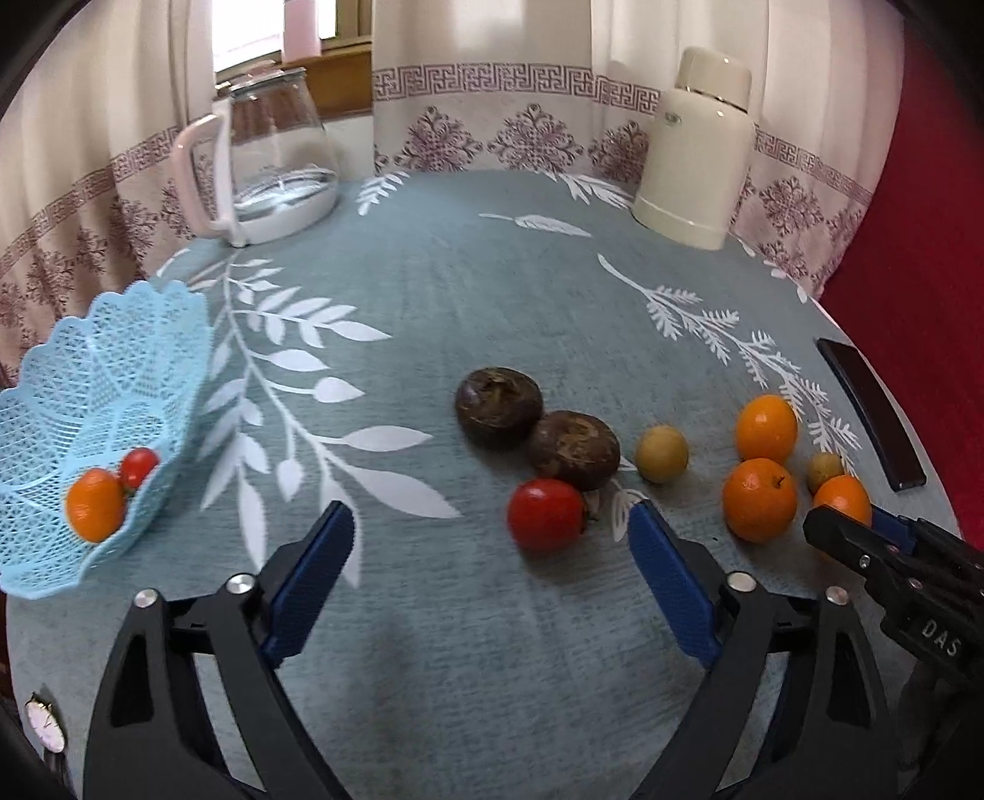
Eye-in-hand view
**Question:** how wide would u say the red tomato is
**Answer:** 29 millimetres.

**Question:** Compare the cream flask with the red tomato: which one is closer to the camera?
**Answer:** The red tomato.

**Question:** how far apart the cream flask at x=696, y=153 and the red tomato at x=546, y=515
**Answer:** 400 millimetres.

